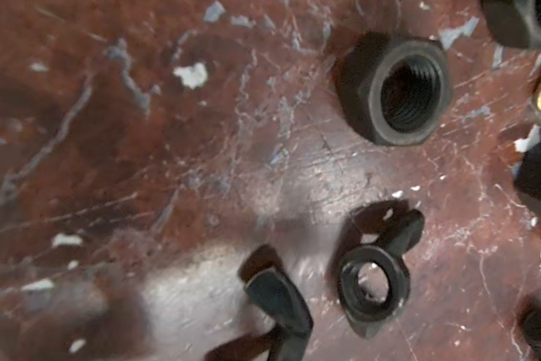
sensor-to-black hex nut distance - 94 millimetres
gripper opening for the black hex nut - 28 millimetres
